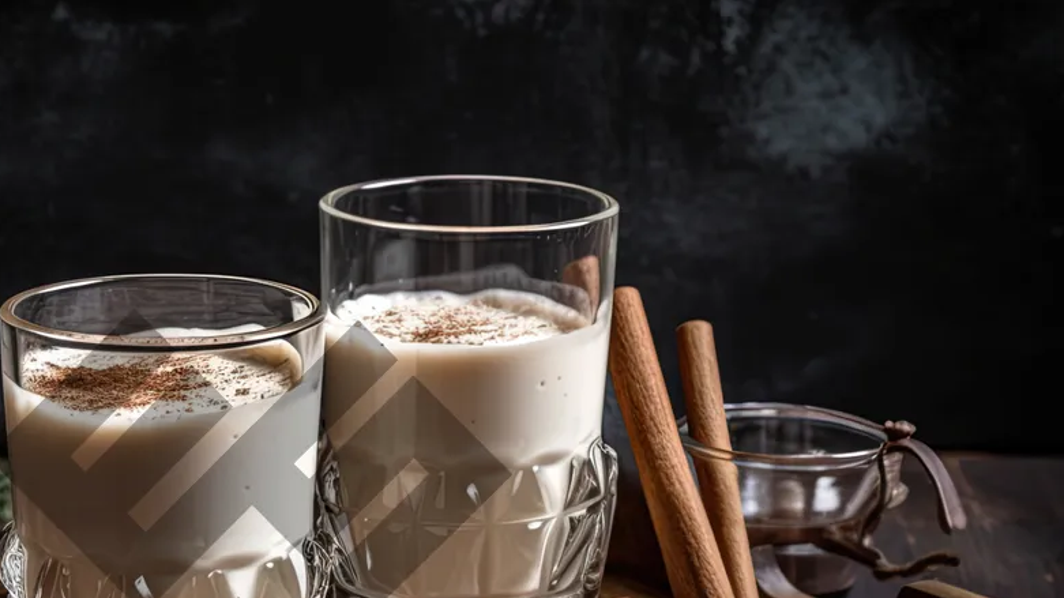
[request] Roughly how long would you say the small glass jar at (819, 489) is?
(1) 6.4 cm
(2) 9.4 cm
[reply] 2
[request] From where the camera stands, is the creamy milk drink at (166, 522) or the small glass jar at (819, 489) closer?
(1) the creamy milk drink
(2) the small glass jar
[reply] 1
